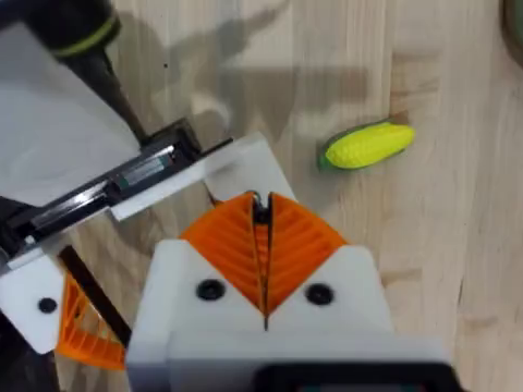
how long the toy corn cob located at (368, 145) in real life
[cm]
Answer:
9.1 cm
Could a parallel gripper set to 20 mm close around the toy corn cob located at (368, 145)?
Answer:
no
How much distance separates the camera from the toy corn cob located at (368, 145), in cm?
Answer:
35.9 cm
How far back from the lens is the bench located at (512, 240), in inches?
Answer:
16.3 in
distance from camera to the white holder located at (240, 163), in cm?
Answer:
21.0 cm
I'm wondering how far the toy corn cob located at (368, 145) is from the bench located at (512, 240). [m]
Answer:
0.198 m
